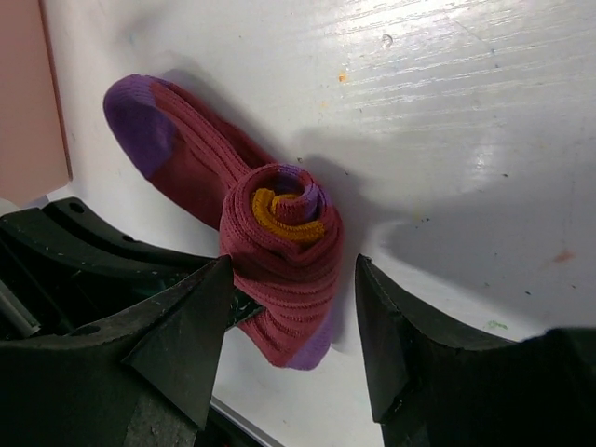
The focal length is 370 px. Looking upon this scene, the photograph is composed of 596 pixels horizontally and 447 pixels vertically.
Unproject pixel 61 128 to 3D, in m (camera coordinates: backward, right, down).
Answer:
(-0.348, -0.234, -0.089)

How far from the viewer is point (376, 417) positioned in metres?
0.10

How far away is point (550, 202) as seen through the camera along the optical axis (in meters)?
0.11

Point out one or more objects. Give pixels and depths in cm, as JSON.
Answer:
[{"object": "roll", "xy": [284, 231], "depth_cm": 14.2}]

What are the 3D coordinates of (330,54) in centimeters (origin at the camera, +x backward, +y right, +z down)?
(-13.1, 0.9, -6.0)

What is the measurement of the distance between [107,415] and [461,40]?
123 mm

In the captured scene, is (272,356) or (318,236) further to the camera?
(272,356)

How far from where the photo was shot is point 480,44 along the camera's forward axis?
0.328 feet

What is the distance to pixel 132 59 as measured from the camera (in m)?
0.21

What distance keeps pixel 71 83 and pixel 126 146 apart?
12.1cm

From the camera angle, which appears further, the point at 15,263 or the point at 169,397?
the point at 15,263

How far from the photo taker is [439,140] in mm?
120

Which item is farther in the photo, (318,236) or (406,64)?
(318,236)

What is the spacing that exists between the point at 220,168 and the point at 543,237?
0.14 metres

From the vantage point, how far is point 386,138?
0.13 m

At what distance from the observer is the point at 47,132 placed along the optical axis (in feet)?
1.07

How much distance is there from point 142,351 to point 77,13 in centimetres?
25.3

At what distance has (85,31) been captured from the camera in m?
0.24
